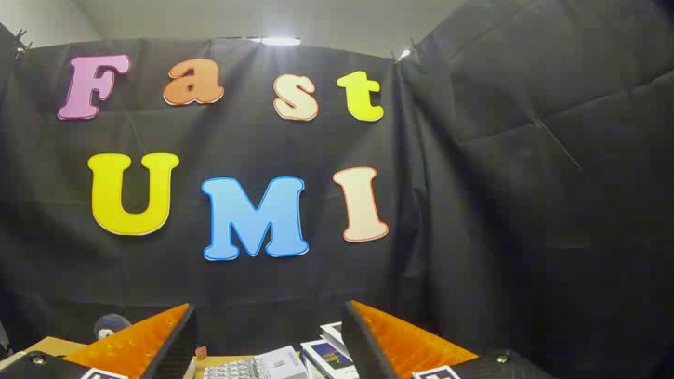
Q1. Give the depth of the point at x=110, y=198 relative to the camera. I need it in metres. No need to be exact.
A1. 0.83 metres

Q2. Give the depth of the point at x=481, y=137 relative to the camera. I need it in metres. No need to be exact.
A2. 0.92 metres

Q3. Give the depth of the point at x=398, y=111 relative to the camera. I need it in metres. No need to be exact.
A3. 1.29 metres

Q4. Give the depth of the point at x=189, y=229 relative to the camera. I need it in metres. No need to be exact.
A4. 0.92 metres

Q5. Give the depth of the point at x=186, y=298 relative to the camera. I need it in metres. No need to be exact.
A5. 0.86 metres

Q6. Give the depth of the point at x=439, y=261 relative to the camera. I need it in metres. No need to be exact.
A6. 1.03 metres

